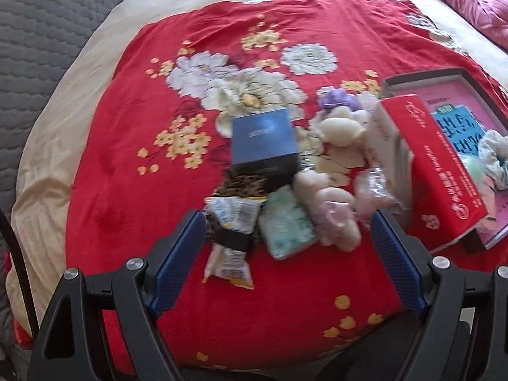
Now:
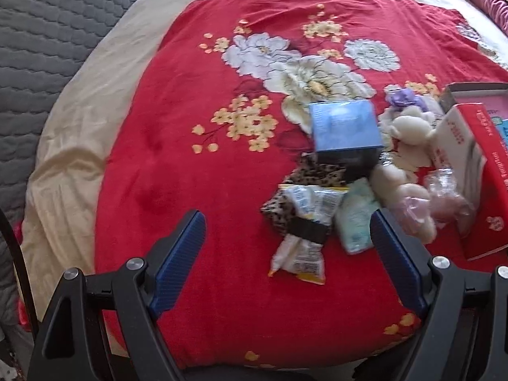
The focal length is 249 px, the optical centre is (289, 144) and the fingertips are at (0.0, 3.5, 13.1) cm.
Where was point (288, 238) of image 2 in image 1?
[215, 247]
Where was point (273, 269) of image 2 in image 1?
[205, 276]
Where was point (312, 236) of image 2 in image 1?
[234, 244]
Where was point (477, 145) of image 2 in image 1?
[404, 140]
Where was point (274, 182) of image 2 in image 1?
[206, 195]
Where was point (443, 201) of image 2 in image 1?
[370, 201]
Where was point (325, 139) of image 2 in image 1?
[241, 152]
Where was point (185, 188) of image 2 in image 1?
[133, 207]
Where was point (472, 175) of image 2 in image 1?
[402, 172]
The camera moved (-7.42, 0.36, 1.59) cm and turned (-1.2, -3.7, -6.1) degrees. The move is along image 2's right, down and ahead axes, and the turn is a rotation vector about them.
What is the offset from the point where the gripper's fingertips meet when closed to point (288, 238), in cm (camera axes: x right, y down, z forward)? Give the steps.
In image 1: (215, 247)
Lens distortion: too large to triangulate
Depth ~ 23.7 cm
Right of the camera ~ -0.1 cm
Down from the camera ~ 9.3 cm
Offset = (right, down, depth) - fingertips = (-0.1, 9.3, 23.7) - (0.0, 3.5, 13.1) = (-0.1, 5.8, 10.6) cm
Between the fingers? no
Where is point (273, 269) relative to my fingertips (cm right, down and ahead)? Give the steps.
In image 1: (205, 276)
Lens distortion: too large to triangulate
Depth ~ 22.9 cm
Right of the camera ~ -1.7 cm
Down from the camera ~ 12.6 cm
Offset = (right, down, depth) - fingertips = (-1.7, 12.6, 22.9) - (0.0, 3.5, 13.1) = (-1.7, 9.1, 9.8) cm
Between the fingers? no
